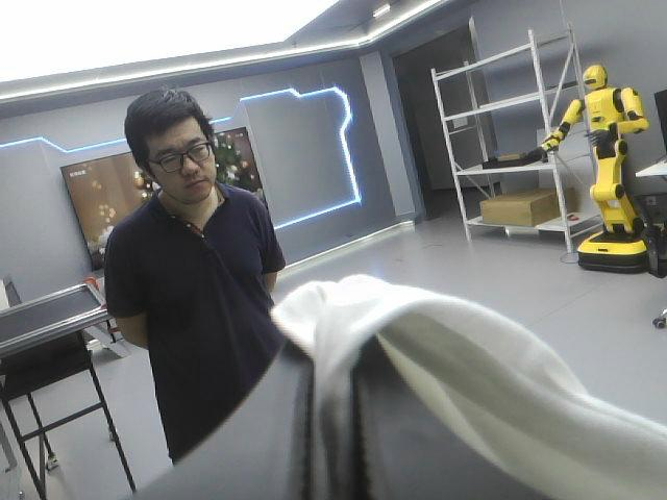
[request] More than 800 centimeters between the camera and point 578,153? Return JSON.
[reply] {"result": false}
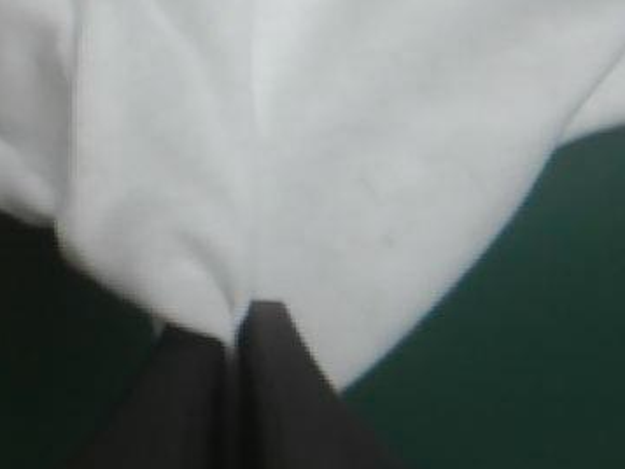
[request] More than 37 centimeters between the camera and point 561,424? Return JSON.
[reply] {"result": false}
